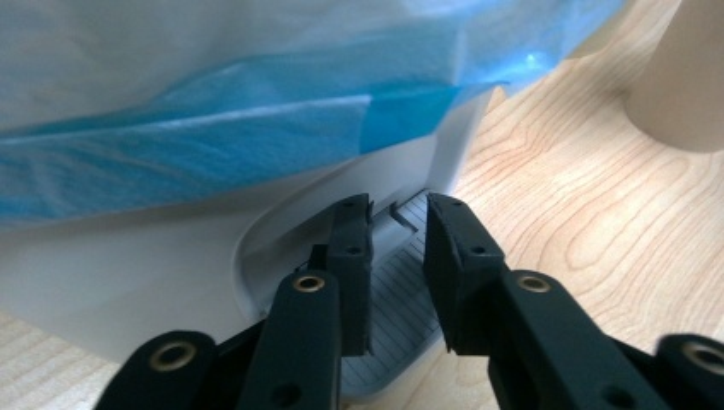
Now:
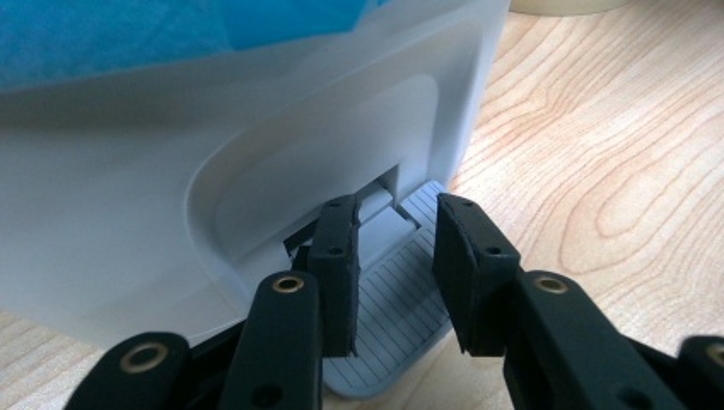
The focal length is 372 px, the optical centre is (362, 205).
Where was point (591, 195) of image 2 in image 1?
[562, 230]
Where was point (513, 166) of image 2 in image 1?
[494, 200]
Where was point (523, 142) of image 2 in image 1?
[504, 178]
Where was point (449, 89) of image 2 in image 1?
[446, 140]
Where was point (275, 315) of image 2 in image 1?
on the gripper
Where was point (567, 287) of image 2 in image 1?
on the gripper
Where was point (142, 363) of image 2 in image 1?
on the gripper
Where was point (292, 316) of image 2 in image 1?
on the gripper
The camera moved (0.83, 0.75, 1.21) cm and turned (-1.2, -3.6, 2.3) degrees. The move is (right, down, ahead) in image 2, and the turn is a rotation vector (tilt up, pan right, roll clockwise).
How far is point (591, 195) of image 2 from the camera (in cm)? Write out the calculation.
Match in image 1: (562, 230)
Lens distortion: small
Without the rotation = (562, 230) rotated by (1.2, 3.6, -2.3) degrees = (594, 214)
Parallax in y = 214 - 195 = 19 px
Pixels from centre = 214 - 205 = 9 px
Depth = (focal length * move down - pixels from centre * move ahead) / parallax = (372 * 0.75 - 9 * 1.21) / 19 = (279 - 10.89) / 19 = 268.11 / 19 = 14.1 cm
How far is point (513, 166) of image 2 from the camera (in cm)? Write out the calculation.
Match in image 1: (494, 200)
Lens distortion: small
Without the rotation = (494, 200) rotated by (1.2, 3.6, -2.3) degrees = (521, 186)
Parallax in y = 186 - 166 = 20 px
Pixels from centre = 186 - 205 = -19 px
Depth = (focal length * move down - pixels from centre * move ahead) / parallax = (372 * 0.75 - (-19) * 1.21) / 20 = (279 - (-22.99)) / 20 = 301.99 / 20 = 15.1 cm
